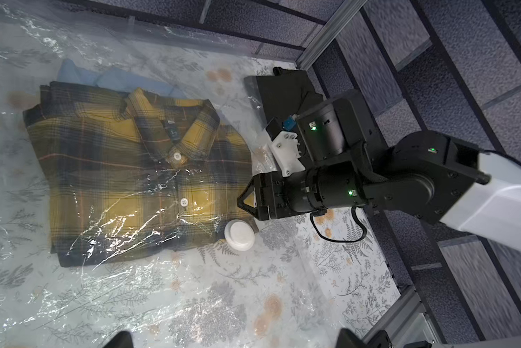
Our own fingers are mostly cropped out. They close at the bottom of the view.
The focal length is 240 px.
[request] The folded shirt @ <131, 168> within 10 centimeters of the fingers' ends?
[reply] No.
